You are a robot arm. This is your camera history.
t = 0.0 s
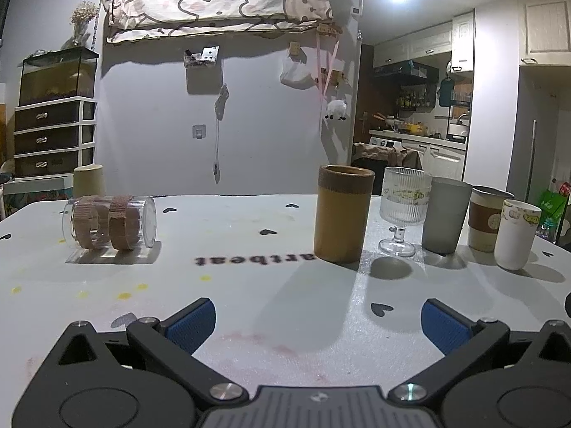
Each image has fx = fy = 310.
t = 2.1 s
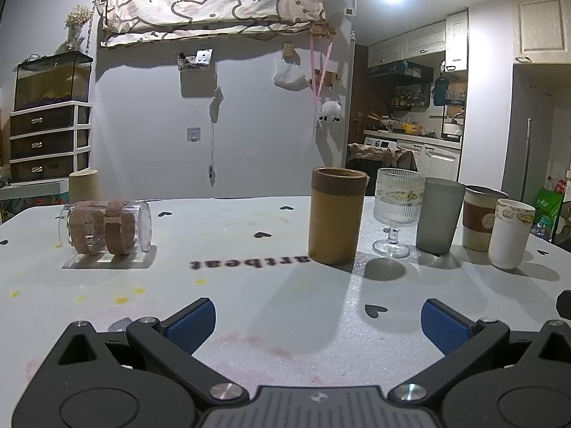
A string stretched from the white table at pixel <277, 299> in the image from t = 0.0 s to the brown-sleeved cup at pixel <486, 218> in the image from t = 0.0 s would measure 14.4 inches.
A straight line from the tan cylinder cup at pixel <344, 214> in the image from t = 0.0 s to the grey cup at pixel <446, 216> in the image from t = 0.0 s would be 6.8 inches long.
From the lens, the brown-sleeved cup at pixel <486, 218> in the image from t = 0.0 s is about 18.3 inches away.
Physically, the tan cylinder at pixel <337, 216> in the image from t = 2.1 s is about 5.3 inches in length.
